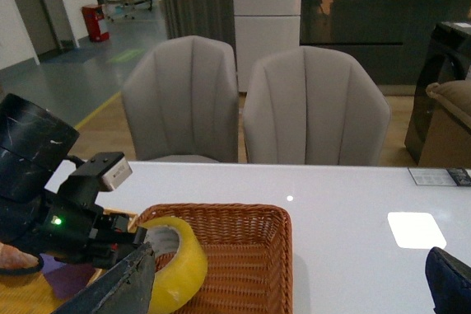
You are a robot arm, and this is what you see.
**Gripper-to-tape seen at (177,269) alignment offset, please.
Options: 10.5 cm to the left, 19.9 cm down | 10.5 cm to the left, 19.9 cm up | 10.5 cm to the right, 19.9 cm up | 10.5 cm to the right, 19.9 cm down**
10.5 cm to the left, 19.9 cm down

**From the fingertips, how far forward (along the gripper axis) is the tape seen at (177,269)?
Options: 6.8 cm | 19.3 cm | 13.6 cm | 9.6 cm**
19.3 cm

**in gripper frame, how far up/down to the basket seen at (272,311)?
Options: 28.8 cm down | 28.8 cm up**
28.8 cm down

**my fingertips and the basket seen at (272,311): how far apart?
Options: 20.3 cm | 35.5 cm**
35.5 cm

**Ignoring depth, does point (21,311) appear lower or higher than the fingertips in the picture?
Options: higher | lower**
lower

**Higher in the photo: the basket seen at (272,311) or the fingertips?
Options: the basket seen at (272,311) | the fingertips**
the fingertips

